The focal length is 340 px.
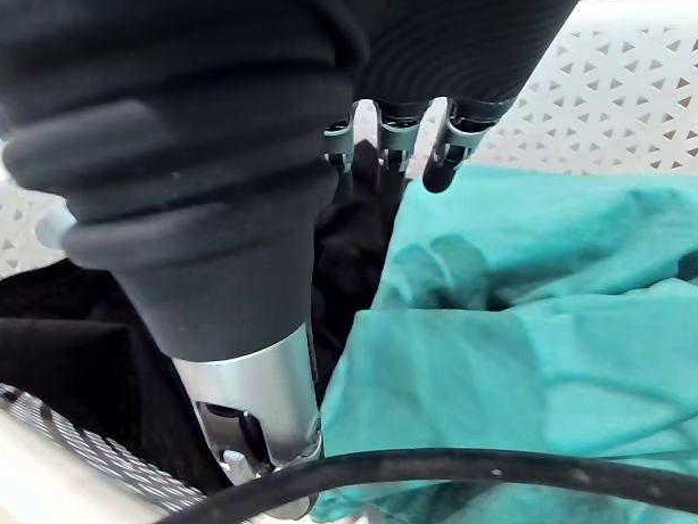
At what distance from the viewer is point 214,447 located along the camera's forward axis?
7.5cm

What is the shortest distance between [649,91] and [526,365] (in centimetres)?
17.3

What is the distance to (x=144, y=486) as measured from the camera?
0.330ft

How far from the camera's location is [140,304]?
5.6 centimetres

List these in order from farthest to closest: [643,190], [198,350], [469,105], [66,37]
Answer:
[643,190], [469,105], [198,350], [66,37]

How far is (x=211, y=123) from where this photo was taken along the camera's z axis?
42mm

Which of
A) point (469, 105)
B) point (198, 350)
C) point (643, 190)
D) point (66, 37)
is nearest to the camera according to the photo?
point (66, 37)

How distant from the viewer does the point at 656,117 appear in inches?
7.99

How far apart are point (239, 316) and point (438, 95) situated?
0.211 feet

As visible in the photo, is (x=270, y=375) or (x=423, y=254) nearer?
(x=270, y=375)

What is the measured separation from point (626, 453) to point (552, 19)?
5.44 inches

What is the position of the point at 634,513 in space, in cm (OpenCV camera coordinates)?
(9.1, 8.0, 10.7)

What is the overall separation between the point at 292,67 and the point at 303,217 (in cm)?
2.1

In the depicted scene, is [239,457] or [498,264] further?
[498,264]

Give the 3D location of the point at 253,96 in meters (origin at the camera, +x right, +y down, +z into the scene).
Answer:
(-0.012, -0.020, 0.042)

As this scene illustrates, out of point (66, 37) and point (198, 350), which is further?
point (198, 350)

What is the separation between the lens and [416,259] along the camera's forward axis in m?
0.199

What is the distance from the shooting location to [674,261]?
6.65 inches

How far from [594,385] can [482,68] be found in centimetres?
12.4

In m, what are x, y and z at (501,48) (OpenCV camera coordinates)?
(0.028, -0.039, 0.065)

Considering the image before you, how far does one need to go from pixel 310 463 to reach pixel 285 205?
0.052 m

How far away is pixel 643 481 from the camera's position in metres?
0.065

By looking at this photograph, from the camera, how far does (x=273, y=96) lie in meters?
0.043
